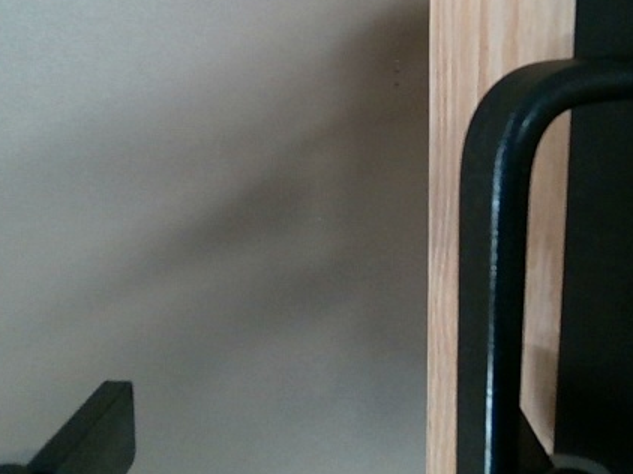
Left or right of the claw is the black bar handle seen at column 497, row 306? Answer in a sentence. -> The lateral correction needed for the black bar handle seen at column 497, row 306 is to the right.
